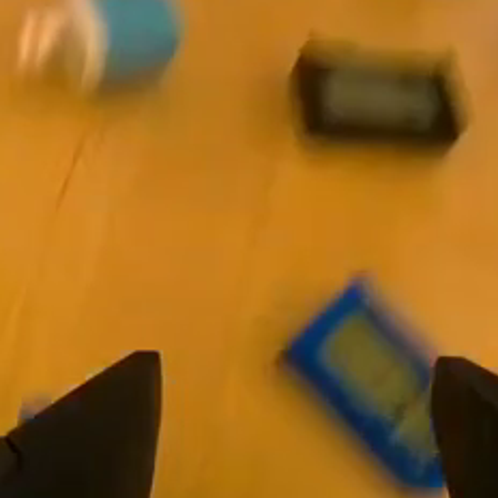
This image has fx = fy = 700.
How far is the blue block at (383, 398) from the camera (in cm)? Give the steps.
Actual size: about 3.5 cm
Edges: (347, 432), (426, 359)
Size in pixels = sqrt((426 - 347)^2 + (432 - 359)^2) = 108 px
Distance from the camera = focal length * actual size / size in pixels = 700 * 3.5 / 108 = 22.7 cm
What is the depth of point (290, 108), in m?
0.262
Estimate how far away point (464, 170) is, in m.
0.273
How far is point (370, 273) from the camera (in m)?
0.241
